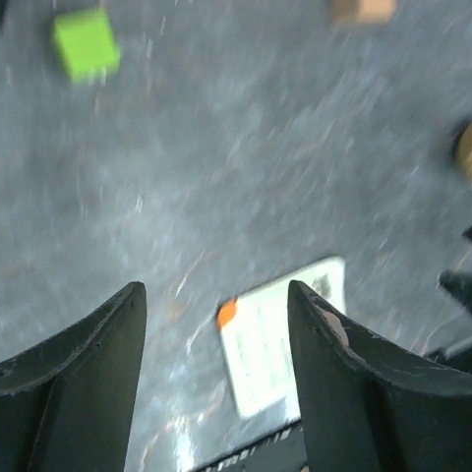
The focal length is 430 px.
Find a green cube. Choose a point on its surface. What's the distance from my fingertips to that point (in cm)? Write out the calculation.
Where the fingertips would meet: at (215, 290), depth ≈ 14.9 cm
Green cube: at (83, 31), depth ≈ 20.1 cm
Ahead = object depth - fingertip depth = 20.1 - 14.9 = 5.2 cm
Right of the fingertips ≈ -6.4 cm
Down from the fingertips ≈ -11.6 cm
Straight-line distance = √(ahead² + right² + down²) = √(5.2² + (-6.4)² + (-11.6)²) = 14.2 cm
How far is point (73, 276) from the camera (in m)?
0.250
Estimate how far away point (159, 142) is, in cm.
25.6
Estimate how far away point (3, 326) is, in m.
0.239
